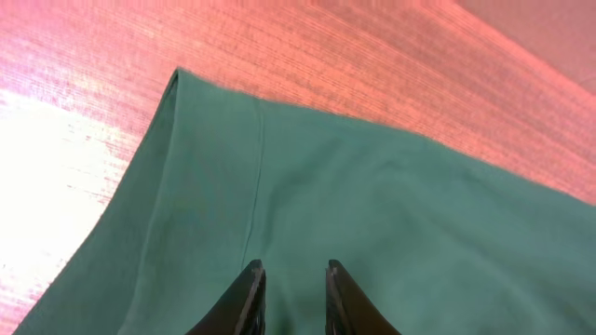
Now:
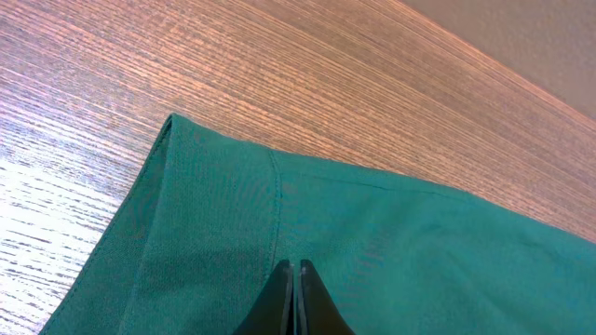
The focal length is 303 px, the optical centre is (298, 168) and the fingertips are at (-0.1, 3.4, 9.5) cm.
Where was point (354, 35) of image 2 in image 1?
out of view
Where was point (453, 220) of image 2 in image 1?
[409, 159]
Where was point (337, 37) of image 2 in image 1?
out of view
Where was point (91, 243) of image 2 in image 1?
[121, 170]
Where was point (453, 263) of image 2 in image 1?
[406, 193]
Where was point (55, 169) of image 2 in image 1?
[89, 114]
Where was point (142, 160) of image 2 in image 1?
[154, 108]
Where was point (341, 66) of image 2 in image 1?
[322, 25]
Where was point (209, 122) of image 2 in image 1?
[207, 76]
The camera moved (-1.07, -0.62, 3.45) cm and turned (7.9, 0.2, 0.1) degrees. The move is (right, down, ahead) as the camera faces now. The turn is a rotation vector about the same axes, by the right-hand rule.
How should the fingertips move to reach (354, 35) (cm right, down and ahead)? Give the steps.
In image 1: out of view, so can't triangulate
Depth ≈ 21.1 cm
Right of the camera = (x − centre x) × depth ÷ focal length = (354 − 298) × 21.1 ÷ 303 = 3.9 cm
Down from the camera = (y − centre y) × depth ÷ focal length = (35 − 168) × 21.1 ÷ 303 = -9.3 cm
From the fingertips = (right, down, depth) − fingertips = (3.9, -9.3, 21.1) − (-0.1, 3.4, 9.5) = (4.0, -12.7, 11.6) cm
Between the fingers? no
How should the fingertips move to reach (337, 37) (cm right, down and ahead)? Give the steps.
In image 1: out of view, so can't triangulate
Depth ≈ 20.4 cm
Right of the camera = (x − centre x) × depth ÷ focal length = (337 − 298) × 20.4 ÷ 303 = 2.6 cm
Down from the camera = (y − centre y) × depth ÷ focal length = (37 − 168) × 20.4 ÷ 303 = -8.8 cm
From the fingertips = (right, down, depth) − fingertips = (2.6, -8.8, 20.4) − (-0.1, 3.4, 9.5) = (2.7, -12.2, 10.9) cm
Between the fingers? no
